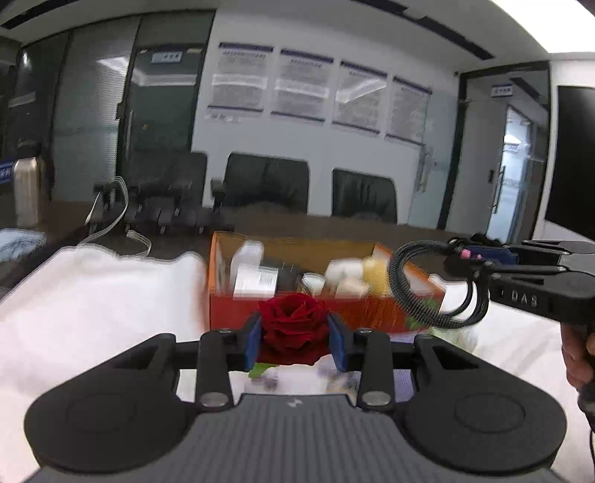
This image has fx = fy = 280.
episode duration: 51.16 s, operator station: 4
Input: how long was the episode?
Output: 51.16 s
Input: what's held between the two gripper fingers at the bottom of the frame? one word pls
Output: Rose
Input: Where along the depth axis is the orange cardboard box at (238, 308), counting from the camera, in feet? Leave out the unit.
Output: 0.9
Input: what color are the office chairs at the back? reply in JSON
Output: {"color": "black"}
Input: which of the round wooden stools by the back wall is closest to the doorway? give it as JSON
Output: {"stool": null, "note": "no round wooden stools there, the seats by the back wall are black office chairs"}
